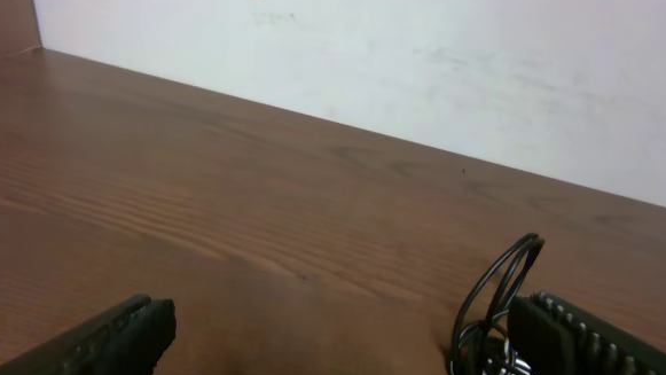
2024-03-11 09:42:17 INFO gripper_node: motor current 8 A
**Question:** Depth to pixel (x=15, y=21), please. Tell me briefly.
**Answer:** About 563 mm.

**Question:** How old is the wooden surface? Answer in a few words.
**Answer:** Can't tell from the photo.

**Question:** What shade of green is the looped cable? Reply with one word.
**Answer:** Black

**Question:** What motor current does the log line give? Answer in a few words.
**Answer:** 8 A

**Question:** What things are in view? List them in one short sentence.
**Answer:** A brown wooden surface, a pale wall, a looped dark cable and two black gripper fingers are in view.

